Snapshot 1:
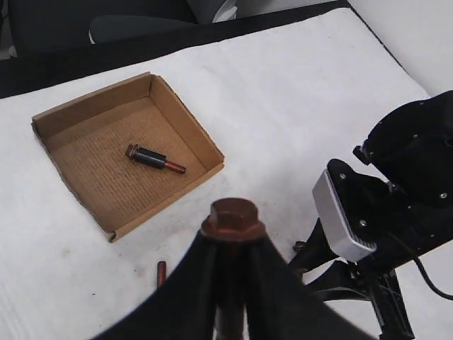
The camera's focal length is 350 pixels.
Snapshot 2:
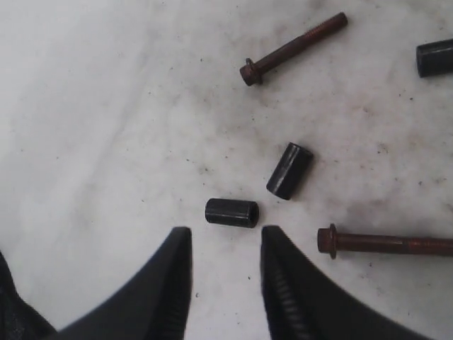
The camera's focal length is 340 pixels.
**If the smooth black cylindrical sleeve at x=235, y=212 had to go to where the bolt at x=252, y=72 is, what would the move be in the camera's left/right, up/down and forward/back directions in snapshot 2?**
1.1 centimeters right, 9.3 centimeters up, 0.3 centimeters forward

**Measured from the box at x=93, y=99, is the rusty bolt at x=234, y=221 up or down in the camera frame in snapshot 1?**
down

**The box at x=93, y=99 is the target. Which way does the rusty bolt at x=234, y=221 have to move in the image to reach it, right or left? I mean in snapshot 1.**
left

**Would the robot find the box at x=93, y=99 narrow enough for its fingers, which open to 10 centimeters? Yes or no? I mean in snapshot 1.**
no

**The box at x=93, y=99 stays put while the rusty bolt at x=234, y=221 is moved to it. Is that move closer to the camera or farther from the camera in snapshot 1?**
farther

